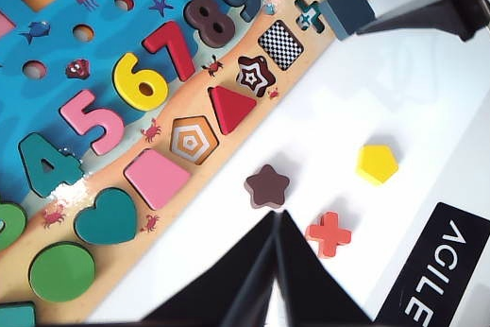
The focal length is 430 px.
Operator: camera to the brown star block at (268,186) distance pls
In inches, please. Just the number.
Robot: 13.1
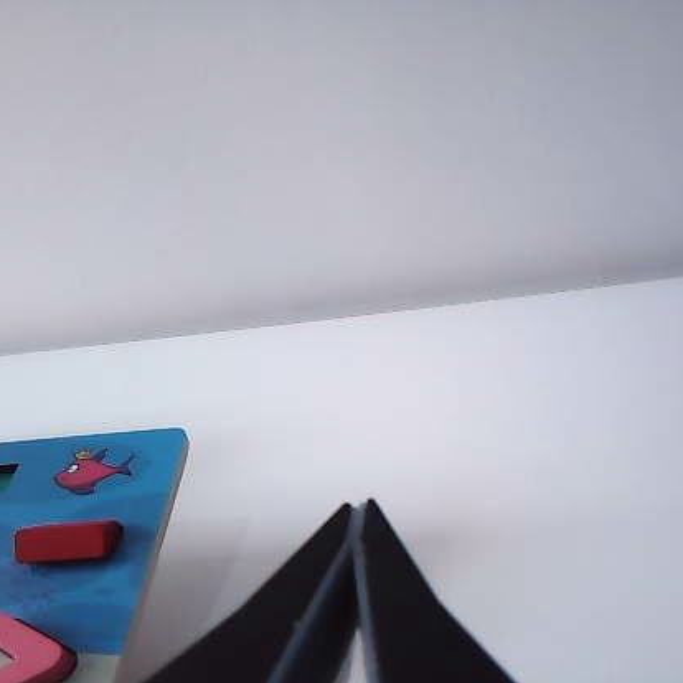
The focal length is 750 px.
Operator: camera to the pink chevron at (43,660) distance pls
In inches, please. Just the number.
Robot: 8.5
